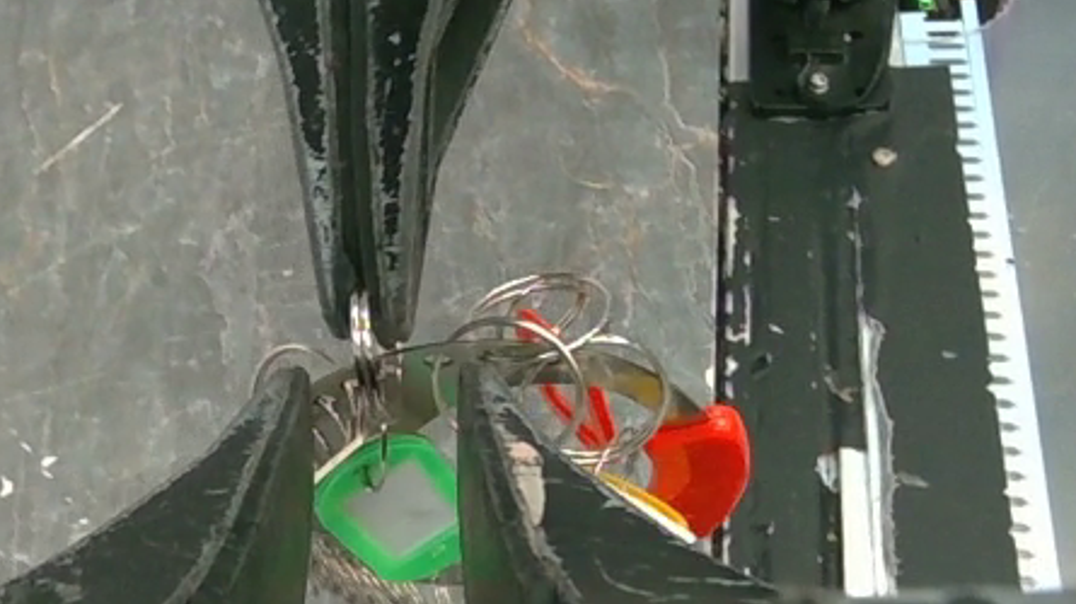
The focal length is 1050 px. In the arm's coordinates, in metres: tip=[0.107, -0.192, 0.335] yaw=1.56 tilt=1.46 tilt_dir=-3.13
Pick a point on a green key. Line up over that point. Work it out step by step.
Green key: pixel (388, 518)
Going straight down, the gripper lands at: (393, 408)
Error right in the picture ≈ -0.005 m
Error up in the picture ≈ -0.012 m
Picture right, in the arm's axes = (cos(yaw), sin(yaw)) = (cos(1.56), sin(1.56)) = (0.011, 1.000)
Picture up, in the arm's axes = (-sin(yaw), cos(yaw)) = (-1.000, 0.011)
Move = error right × picture right + error up × picture up = -0.005 × (0.011, 1.000) + (-0.012) × (-1.000, 0.011) = (0.012, -0.005) m
Target = tip + move = (0.107, -0.192) + (0.012, -0.005) = (0.119, -0.197) m
Distance to move = √(0.012² + (-0.005)²) = 0.013 m
Lined up before the move (within 0.02 m)? 0.013 < 0.02, so yes
